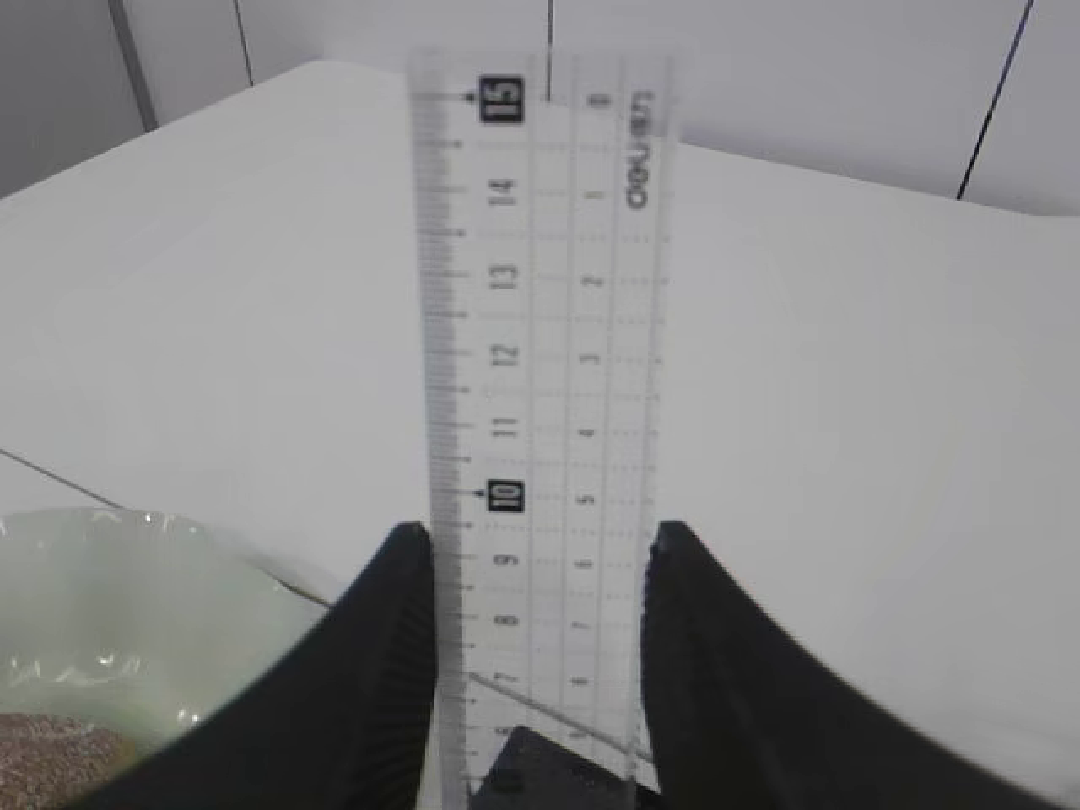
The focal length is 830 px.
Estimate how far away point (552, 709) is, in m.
0.126
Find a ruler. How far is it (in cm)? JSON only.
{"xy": [540, 387], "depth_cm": 10.5}
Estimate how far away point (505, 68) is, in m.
0.090
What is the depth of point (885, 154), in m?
0.724
